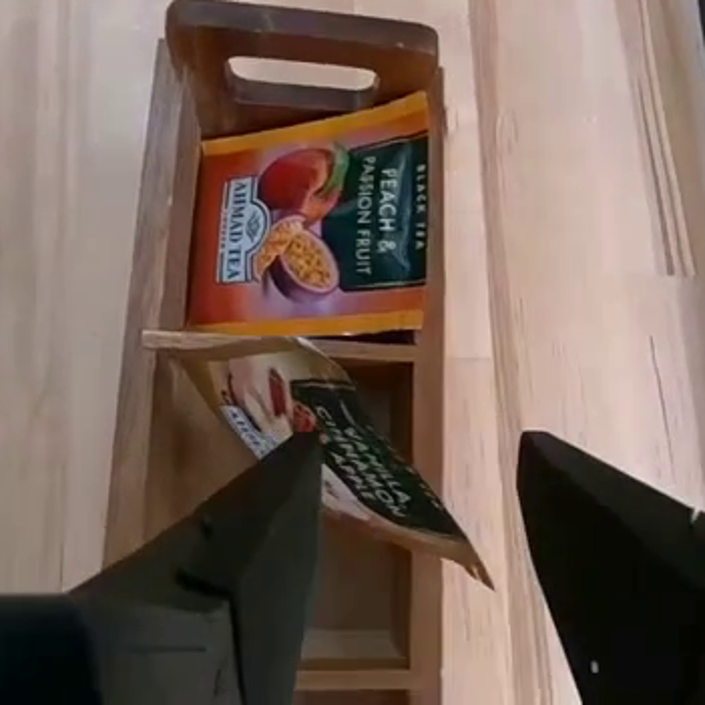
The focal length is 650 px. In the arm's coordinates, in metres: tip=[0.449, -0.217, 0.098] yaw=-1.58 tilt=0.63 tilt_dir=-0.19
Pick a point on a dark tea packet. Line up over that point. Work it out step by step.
Dark tea packet: at (356, 448)
Going straight down, the gripper lands at: (400, 469)
Offset right in the image ~ -0.009 m
Offset up in the image ~ 0.004 m
Image right, in the arm's axes = (cos(yaw), sin(yaw)) = (cos(-1.58), sin(-1.58)) = (-0.009, -1.000)
Image up, in the arm's axes = (-sin(yaw), cos(yaw)) = (1.000, -0.009)
Move = offset right * image right + offset up * image up = -0.009 * (-0.009, -1.000) + 0.004 * (1.000, -0.009) = (0.004, 0.009) m
Goal = tip + move = (0.449, -0.217) + (0.004, 0.009) = (0.453, -0.208) m
Length of the move = sqrt(0.004**2 + 0.009**2) = 0.010 m
Lined up before moving (within 0.02 m)? 0.010 < 0.02, so yes
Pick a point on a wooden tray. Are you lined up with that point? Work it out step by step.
Wooden tray: at (161, 364)
Going straight down, the gripper lands at: (400, 469)
Offset right in the image ~ -0.055 m
Offset up in the image ~ 0.026 m
Image right, in the arm's axes = (cos(yaw), sin(yaw)) = (cos(-1.58), sin(-1.58)) = (-0.009, -1.000)
Image up, in the arm's axes = (-sin(yaw), cos(yaw)) = (1.000, -0.009)
Move = offset right * image right + offset up * image up = -0.055 * (-0.009, -1.000) + 0.026 * (1.000, -0.009) = (0.026, 0.055) m
Goal = tip + move = (0.449, -0.217) + (0.026, 0.055) = (0.475, -0.162) m
Length of the move = sqrt(0.026**2 + 0.055**2) = 0.061 m
Lined up (within 0.02 m)? 0.061 >= 0.02, so no
